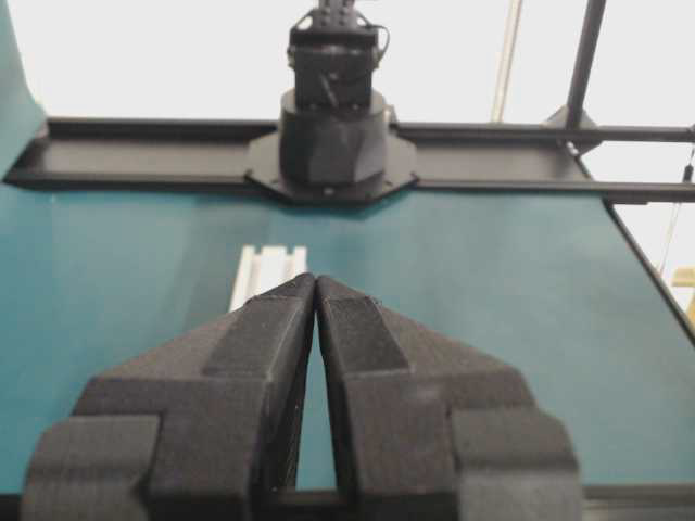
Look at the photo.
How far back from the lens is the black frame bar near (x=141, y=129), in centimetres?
approx. 100 centimetres
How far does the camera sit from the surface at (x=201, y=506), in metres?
approx. 0.08 metres
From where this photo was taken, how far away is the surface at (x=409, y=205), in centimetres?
approx. 83 centimetres
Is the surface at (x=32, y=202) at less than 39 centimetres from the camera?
nope
